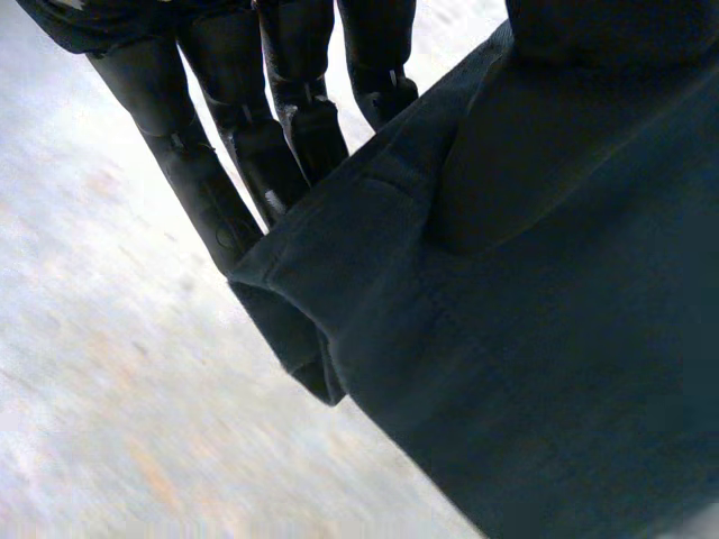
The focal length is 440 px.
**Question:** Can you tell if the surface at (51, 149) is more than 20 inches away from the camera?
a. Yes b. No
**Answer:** a

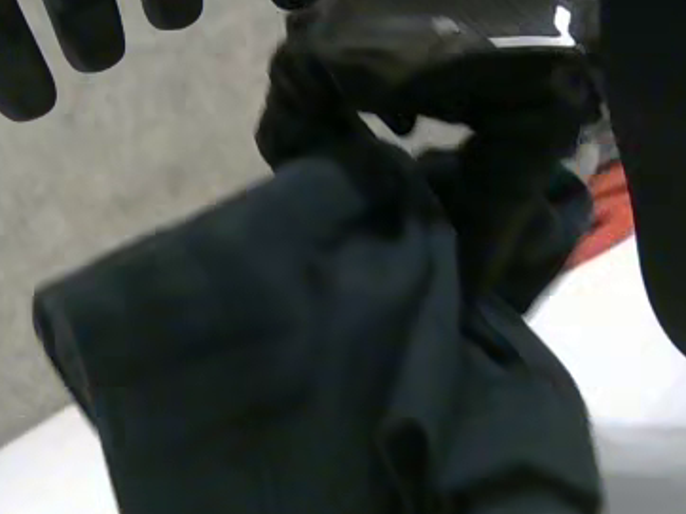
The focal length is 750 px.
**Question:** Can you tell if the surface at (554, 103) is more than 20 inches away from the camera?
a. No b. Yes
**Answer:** a

